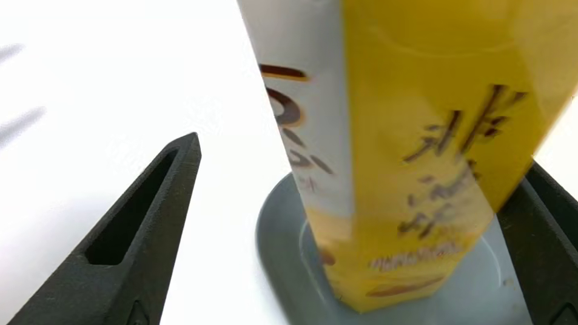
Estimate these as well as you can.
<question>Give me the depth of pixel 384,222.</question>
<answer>About 10.7 cm.</answer>
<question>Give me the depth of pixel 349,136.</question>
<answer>About 7.5 cm.</answer>
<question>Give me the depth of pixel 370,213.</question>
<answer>About 10.2 cm.</answer>
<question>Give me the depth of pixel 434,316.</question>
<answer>About 20.0 cm.</answer>
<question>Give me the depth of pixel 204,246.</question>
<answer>About 24.8 cm.</answer>
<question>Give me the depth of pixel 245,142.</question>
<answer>About 28.5 cm.</answer>
